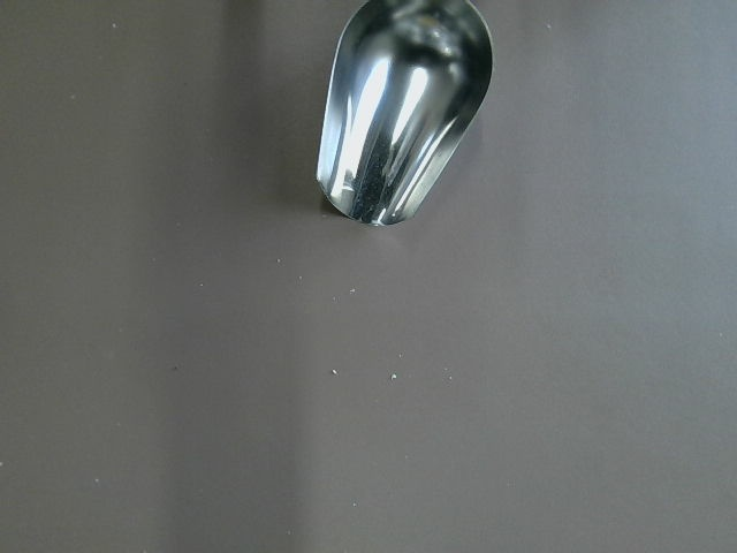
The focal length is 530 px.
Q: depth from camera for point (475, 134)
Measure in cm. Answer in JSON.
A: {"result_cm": 36.5}
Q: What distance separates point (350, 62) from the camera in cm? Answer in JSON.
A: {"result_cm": 33.2}
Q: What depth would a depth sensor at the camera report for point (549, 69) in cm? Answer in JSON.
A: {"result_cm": 36.7}
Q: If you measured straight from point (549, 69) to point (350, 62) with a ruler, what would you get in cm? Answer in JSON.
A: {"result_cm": 14.1}
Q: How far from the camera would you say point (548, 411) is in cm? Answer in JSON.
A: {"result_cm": 35.5}
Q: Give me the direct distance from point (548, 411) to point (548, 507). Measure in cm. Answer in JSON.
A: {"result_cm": 6.3}
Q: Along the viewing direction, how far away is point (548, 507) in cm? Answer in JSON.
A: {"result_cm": 35.2}
